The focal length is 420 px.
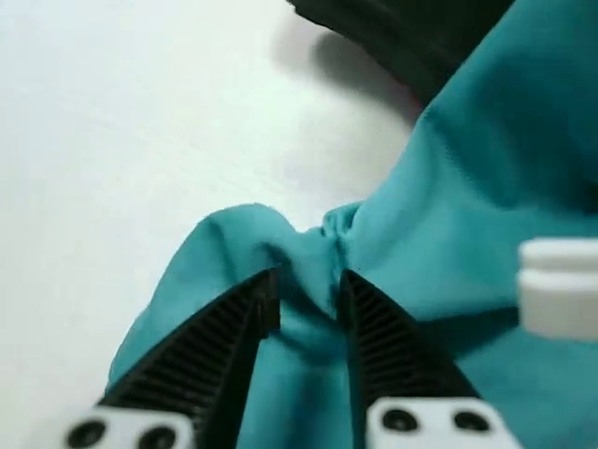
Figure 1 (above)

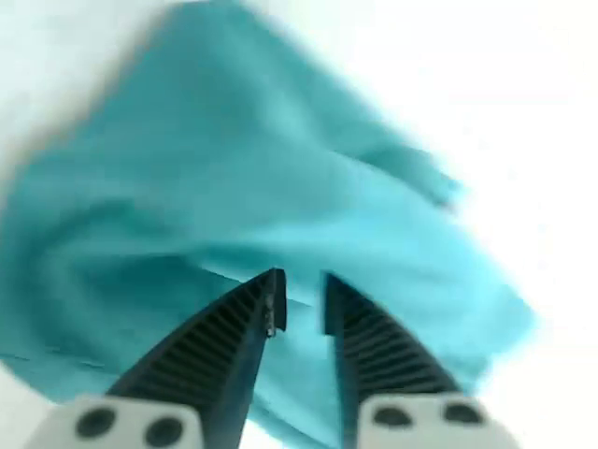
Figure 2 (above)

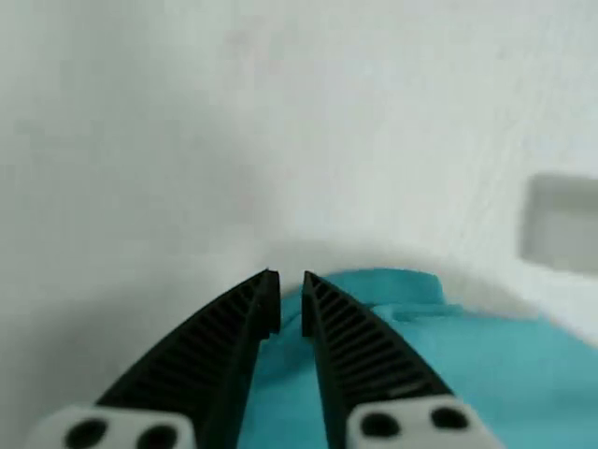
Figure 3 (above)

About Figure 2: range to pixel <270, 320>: 0.122 metres
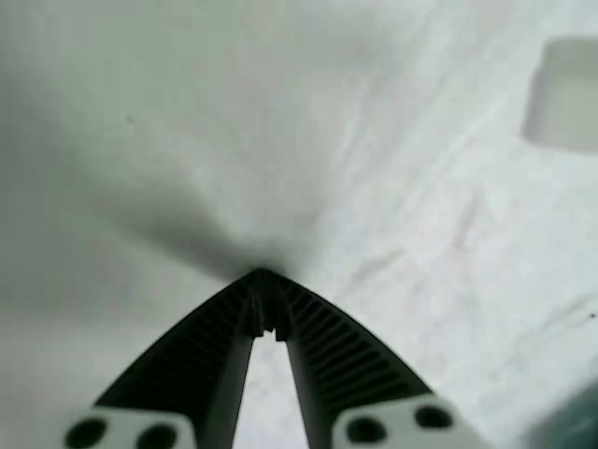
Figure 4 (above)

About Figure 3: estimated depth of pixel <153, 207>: 0.163 metres
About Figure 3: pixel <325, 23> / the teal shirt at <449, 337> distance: 0.126 metres
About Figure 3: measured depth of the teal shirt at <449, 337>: 0.145 metres
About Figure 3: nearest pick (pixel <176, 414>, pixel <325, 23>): Pixel <176, 414>
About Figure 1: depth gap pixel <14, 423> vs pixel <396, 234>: 0.038 metres
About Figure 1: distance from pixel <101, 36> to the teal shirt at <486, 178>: 0.232 metres
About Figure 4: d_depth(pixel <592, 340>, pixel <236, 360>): 0.085 metres
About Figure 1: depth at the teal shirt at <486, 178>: 0.163 metres
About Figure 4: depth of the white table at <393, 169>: 0.130 metres
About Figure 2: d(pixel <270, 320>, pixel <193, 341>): 0.028 metres
